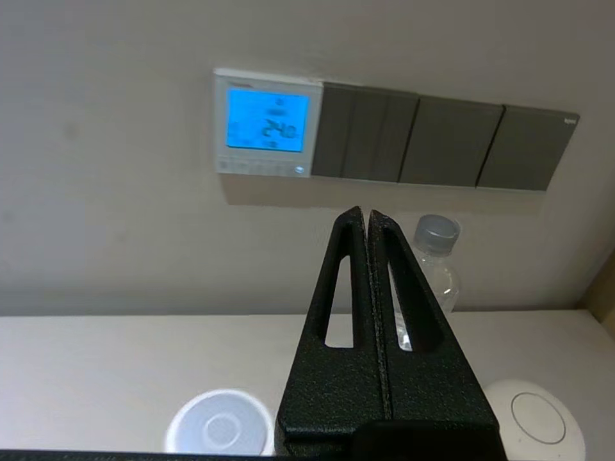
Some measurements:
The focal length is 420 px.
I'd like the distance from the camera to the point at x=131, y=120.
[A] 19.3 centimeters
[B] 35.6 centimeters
B
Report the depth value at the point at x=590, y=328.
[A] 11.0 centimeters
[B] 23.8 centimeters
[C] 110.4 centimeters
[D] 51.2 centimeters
D
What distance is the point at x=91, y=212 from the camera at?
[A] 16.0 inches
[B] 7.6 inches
A
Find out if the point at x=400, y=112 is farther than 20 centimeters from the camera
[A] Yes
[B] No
A
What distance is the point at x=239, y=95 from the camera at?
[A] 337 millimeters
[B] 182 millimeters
A
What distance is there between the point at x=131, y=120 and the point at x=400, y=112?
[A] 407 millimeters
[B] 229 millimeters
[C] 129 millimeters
B
